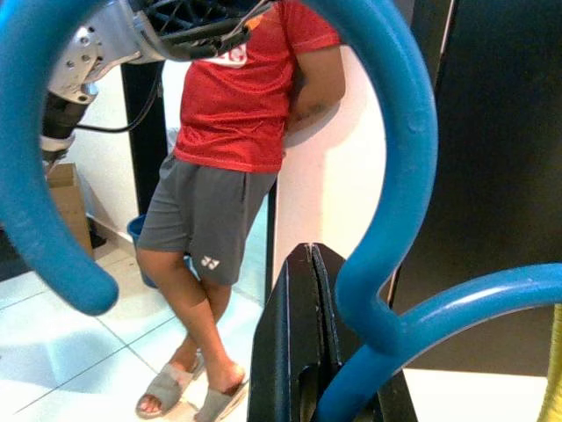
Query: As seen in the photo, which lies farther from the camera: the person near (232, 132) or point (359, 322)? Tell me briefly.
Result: It's the person near (232, 132).
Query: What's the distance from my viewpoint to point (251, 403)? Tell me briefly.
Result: About 6.9cm from the camera.
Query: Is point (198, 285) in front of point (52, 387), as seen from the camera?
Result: Yes.
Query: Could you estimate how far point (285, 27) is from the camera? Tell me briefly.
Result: Around 74.0cm.
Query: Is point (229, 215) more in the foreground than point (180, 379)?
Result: Yes.
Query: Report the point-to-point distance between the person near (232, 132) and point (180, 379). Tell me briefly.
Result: I'd say 84.7cm.
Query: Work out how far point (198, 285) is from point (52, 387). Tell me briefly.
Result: The distance is about 74.1cm.
